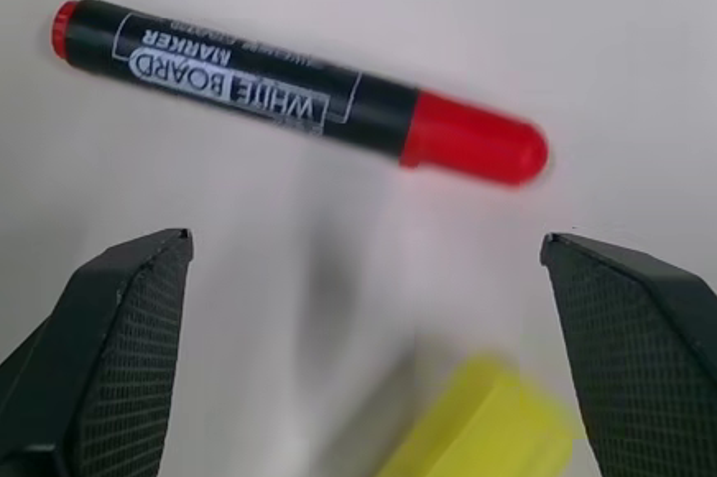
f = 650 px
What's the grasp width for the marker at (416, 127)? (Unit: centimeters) 1.9 centimeters
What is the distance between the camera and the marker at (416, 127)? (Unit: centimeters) 16.2 centimeters
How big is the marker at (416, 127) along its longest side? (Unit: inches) 5.2 inches
